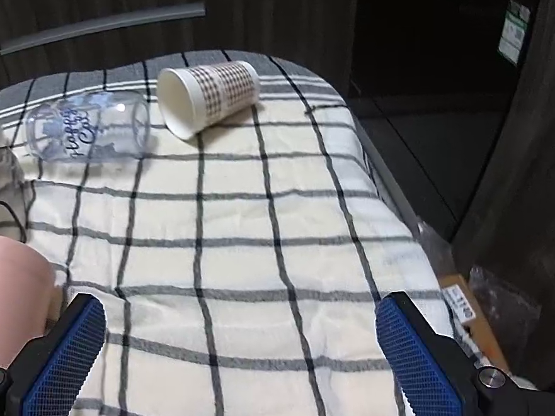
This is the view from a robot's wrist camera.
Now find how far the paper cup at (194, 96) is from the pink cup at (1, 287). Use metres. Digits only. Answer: 0.237
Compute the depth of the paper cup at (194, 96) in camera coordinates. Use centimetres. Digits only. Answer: 35.4
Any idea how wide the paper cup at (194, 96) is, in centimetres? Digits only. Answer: 6.0
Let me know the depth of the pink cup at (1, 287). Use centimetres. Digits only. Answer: 20.0
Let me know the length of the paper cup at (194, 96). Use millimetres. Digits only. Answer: 108
